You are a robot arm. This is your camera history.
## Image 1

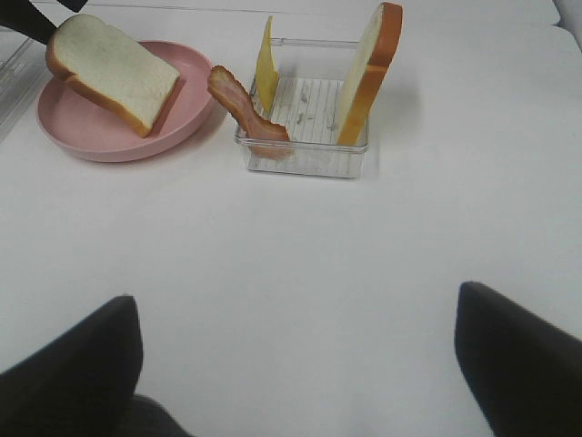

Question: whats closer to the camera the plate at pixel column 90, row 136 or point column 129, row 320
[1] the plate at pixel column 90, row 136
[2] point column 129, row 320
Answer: 2

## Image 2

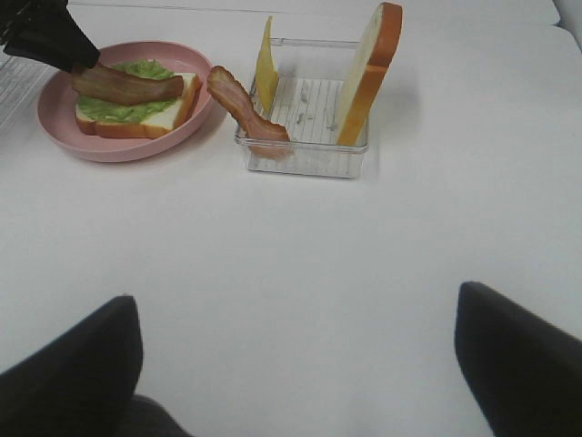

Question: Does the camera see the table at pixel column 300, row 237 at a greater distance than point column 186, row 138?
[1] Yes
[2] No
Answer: 2

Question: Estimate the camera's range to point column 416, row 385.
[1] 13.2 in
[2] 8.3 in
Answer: 1

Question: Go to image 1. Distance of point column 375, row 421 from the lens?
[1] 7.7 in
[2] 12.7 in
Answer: 2

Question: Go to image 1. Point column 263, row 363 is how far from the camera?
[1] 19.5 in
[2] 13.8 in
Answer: 2

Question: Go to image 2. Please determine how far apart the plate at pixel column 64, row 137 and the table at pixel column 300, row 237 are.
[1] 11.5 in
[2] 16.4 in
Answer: 1

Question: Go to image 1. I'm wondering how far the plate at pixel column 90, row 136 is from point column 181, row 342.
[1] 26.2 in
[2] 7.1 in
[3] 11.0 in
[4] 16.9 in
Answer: 3

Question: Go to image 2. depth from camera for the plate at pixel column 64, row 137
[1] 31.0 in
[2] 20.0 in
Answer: 2

